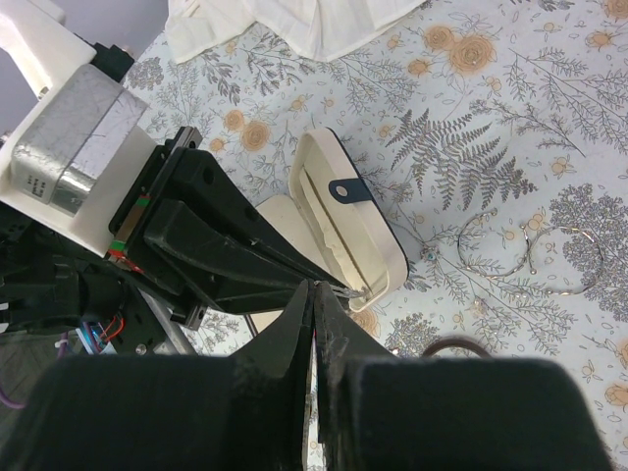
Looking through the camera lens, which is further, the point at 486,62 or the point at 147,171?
the point at 486,62

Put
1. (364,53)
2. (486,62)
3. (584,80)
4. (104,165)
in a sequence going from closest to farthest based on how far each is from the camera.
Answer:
(104,165)
(584,80)
(486,62)
(364,53)

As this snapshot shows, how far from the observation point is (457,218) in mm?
394

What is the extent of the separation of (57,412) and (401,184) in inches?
16.06

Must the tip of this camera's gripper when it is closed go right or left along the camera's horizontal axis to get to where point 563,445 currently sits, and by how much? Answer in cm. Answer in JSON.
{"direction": "right", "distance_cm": 2.0}

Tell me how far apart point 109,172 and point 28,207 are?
32 mm

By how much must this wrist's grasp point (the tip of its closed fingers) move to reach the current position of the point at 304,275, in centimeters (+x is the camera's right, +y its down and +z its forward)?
(-0.7, 0.1, 6.8)

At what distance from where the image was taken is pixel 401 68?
434mm

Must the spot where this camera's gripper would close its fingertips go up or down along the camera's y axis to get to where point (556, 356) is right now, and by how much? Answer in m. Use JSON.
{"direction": "down", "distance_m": 0.089}

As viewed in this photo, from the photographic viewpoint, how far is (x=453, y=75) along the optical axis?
414 millimetres

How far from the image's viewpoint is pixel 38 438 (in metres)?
0.030

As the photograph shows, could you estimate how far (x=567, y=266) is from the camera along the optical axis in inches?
14.03

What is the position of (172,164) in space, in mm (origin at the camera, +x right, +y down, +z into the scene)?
(-69, -36, 181)

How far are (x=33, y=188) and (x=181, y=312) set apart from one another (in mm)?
113

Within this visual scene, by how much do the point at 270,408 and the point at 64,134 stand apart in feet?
0.387

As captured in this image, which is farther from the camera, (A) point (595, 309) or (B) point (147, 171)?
(A) point (595, 309)

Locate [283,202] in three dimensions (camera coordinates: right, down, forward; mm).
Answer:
(-37, -41, 420)

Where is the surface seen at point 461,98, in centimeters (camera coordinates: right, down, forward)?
(15.4, -15.1, 40.8)

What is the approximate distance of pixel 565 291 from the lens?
1.162 ft

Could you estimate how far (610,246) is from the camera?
13.68 inches

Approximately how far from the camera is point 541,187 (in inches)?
14.66

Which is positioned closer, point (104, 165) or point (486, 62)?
point (104, 165)

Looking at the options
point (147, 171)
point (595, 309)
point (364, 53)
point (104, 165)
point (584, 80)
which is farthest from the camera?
point (364, 53)

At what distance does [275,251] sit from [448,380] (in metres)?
0.180

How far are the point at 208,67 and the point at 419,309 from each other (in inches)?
16.51

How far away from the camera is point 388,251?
0.296 meters

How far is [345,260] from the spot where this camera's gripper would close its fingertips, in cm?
22.9
